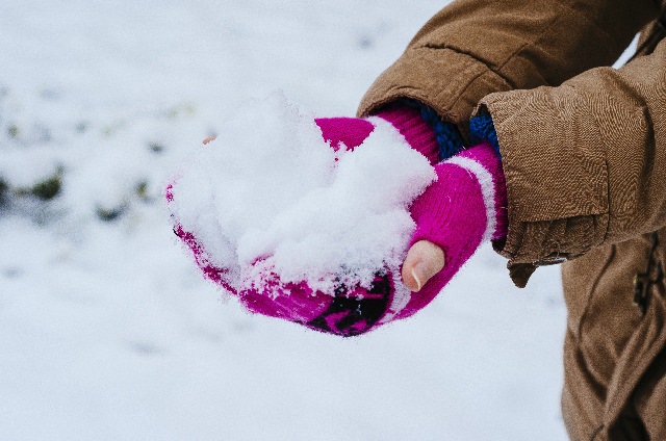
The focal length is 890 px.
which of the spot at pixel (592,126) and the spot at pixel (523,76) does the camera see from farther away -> The spot at pixel (523,76), by depth.
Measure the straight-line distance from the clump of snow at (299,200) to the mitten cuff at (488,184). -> Roughly 0.116 m.
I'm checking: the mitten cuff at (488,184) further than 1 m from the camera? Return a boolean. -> false
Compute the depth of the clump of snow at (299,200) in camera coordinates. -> I'd say 0.524 m.
